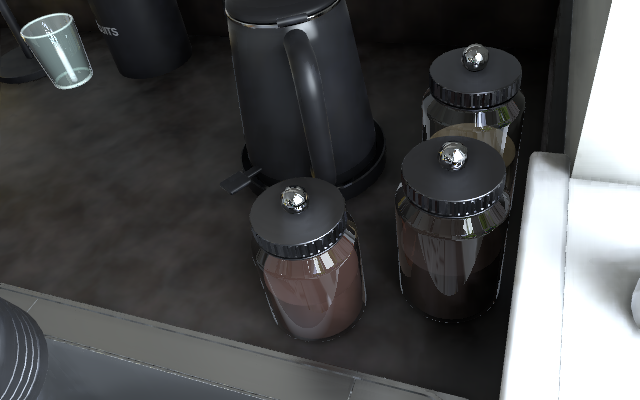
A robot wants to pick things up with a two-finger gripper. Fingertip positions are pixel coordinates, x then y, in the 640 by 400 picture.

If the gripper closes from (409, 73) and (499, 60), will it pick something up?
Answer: No

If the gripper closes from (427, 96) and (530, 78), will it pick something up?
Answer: Yes

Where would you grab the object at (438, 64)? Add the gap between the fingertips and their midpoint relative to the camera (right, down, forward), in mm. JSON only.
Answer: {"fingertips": [[422, 77], [527, 77]], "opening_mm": 90, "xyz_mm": [136, -108, 483]}

